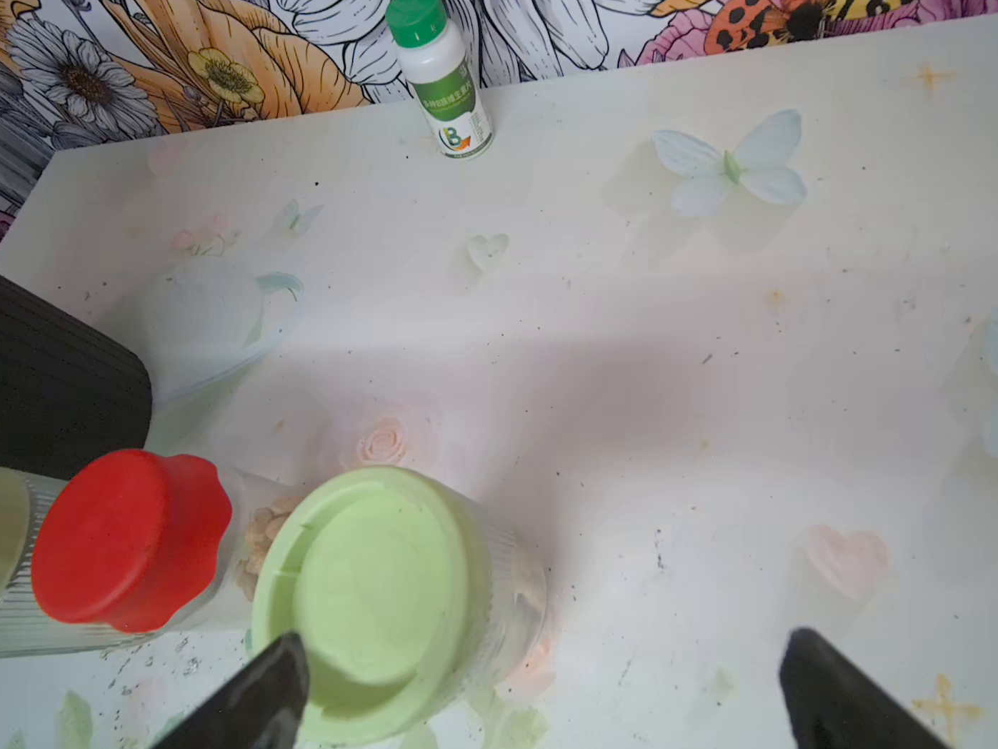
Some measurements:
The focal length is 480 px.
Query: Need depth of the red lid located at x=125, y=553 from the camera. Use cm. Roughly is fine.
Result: 19
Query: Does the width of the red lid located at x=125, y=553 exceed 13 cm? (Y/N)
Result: N
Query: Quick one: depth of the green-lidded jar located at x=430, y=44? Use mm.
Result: 333
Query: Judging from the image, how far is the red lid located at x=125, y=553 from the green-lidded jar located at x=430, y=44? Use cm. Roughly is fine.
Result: 33
